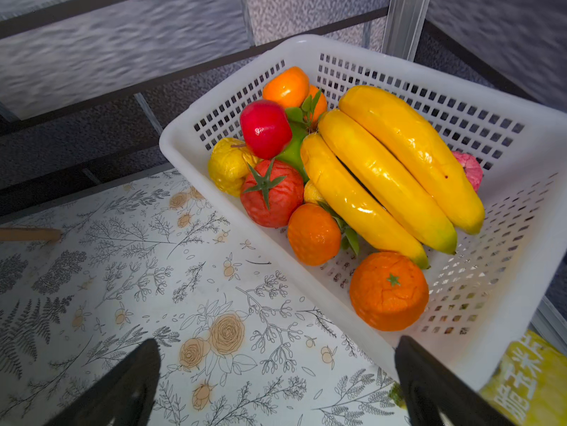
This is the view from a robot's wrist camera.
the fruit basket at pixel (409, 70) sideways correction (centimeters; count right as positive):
15.2
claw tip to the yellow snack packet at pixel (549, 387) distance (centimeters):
20.5
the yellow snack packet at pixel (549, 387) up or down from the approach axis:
down
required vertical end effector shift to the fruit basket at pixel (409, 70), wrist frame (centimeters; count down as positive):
-10.5
